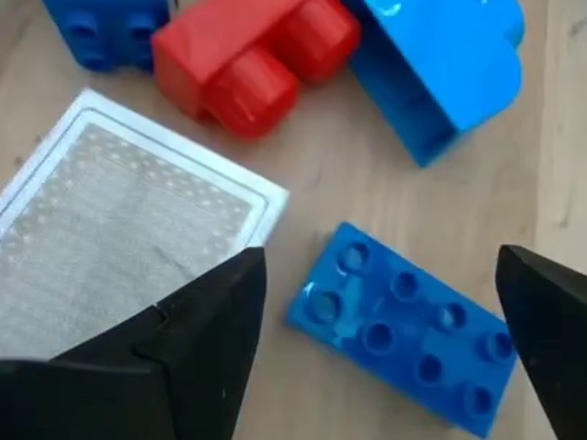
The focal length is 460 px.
Query: To get to the rounded blue brick at x=433, y=46 in this view, which way must the card box at x=92, y=240 slide, left or right?
1) left
2) right
Result: 2
Query: I'm trying to figure out the layout here. Is the rounded blue brick at x=433, y=46 on the left or the right of the red brick at x=254, y=46 in the photo?
1) right
2) left
Result: 1
Query: Is the flat blue brick at x=404, y=326 too big across to fit between gripper fingers set to 5 centimetres?
1) No
2) Yes
Result: 1
Query: To get to the card box at x=92, y=240, does the red brick at x=254, y=46 need to travel up or down in the frame?
1) up
2) down
Result: 2
